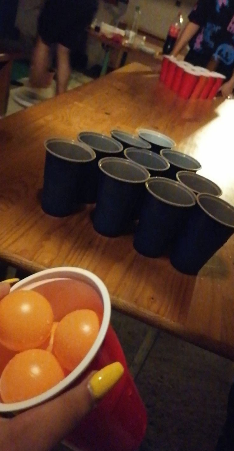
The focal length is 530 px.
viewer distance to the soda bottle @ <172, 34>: 9.4 feet
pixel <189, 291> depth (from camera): 3.0 feet
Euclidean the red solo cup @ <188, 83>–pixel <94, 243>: 3.5 feet
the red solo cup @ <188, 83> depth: 6.0 feet
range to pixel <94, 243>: 3.1 feet
